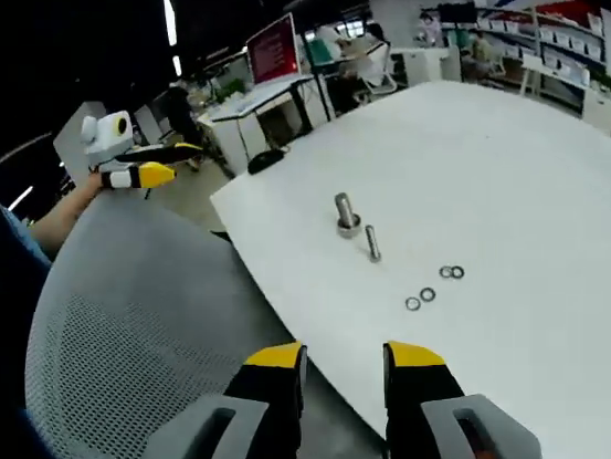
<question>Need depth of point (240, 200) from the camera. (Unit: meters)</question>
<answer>0.552</answer>
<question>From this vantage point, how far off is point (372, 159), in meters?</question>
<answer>0.475</answer>
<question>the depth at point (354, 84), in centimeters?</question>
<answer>217.2</answer>
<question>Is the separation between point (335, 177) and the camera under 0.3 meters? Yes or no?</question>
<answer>No</answer>
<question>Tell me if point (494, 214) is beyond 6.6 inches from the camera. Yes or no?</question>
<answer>Yes</answer>
